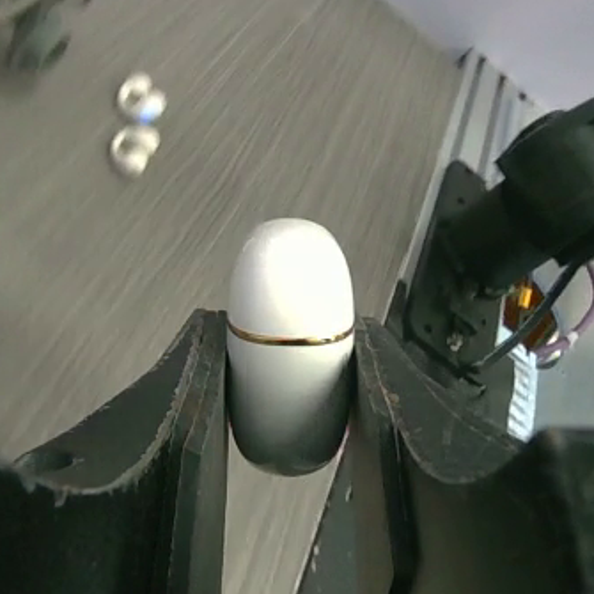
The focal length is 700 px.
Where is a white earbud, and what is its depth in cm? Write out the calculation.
Pixel: (289, 293)
Edge pixels: (290, 218), (290, 474)
Apparent size = 474 − 218 = 256 px
Actual size ≈ 4.5 cm
Distance = focal length × actual size / apparent size = 700 × 4.5 / 256 = 12.3 cm
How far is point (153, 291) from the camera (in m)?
0.342
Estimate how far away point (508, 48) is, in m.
0.721
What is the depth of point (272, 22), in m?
0.530
